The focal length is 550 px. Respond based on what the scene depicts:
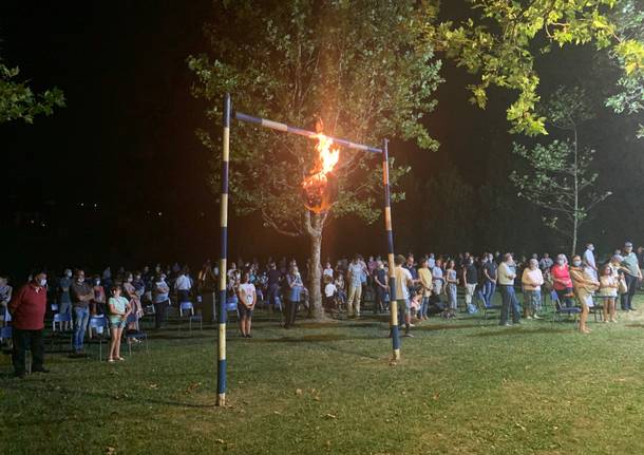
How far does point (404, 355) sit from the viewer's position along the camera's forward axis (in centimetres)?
1166

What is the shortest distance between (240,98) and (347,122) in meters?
3.80

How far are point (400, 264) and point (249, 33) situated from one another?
9725mm

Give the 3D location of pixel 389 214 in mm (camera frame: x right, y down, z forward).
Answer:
(1417, -268, 11547)

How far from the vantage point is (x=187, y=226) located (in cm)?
4447

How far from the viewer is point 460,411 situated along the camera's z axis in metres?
7.50

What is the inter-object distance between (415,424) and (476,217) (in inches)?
1287

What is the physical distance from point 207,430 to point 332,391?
94.6 inches

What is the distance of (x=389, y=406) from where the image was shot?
25.5 feet

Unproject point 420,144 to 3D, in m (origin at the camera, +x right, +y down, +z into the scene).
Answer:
(3.37, -2.84, 18.62)

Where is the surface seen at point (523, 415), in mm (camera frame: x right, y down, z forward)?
(2673, 2498, 7262)

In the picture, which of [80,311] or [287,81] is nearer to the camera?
[80,311]

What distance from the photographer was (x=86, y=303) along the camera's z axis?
1369cm

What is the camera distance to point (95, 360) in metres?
12.1

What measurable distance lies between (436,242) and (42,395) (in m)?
31.8

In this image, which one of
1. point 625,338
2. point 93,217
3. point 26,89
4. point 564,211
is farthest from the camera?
point 93,217

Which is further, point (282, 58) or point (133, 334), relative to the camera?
point (282, 58)

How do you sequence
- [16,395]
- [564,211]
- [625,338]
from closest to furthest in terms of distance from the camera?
[16,395], [625,338], [564,211]

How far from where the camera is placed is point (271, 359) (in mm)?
11617

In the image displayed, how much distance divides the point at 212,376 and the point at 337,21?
41.4ft

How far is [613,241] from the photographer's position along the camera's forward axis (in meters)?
35.2

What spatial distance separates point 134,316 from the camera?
1425 centimetres

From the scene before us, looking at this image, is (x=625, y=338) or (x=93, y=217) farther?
(x=93, y=217)
